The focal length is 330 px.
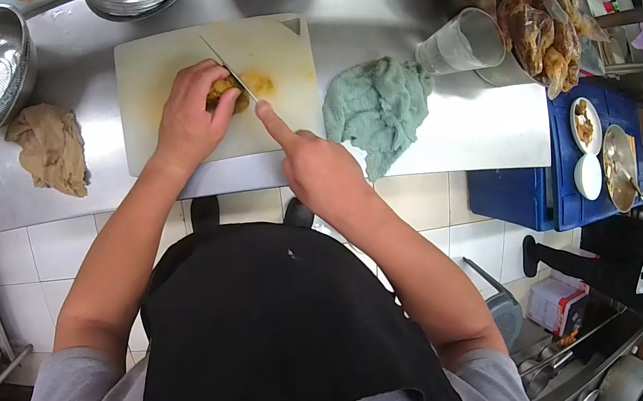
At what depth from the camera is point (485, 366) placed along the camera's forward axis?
0.272 metres

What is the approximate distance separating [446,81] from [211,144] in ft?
1.325

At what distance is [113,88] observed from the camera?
0.393 metres

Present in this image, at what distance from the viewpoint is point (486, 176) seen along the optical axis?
1372 mm

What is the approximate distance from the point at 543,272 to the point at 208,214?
2.091 m

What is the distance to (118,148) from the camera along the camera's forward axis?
0.409 m

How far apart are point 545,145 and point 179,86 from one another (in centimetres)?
71.0

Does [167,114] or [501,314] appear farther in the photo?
[501,314]

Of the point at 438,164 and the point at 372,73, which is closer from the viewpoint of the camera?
the point at 372,73

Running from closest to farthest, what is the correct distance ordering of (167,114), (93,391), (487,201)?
(93,391) → (167,114) → (487,201)

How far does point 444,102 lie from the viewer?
63.7 cm

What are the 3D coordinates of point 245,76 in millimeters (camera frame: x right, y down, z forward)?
(-103, -178, 437)

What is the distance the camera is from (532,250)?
5.462 ft

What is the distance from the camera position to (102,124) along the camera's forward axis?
400 mm

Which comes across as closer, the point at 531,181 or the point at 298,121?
the point at 298,121

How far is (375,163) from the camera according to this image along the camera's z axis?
505mm

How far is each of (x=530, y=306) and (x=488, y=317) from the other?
1.997 meters

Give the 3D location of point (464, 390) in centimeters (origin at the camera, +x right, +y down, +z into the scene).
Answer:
(13.6, 16.6, 24.2)

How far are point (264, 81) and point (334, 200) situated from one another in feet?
0.700

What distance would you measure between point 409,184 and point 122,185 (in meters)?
1.302

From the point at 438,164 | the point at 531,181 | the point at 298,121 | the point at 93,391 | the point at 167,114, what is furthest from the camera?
the point at 531,181

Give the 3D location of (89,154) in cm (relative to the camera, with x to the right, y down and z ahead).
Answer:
(-34.3, -7.8, 40.2)

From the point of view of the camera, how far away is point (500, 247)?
164.5cm
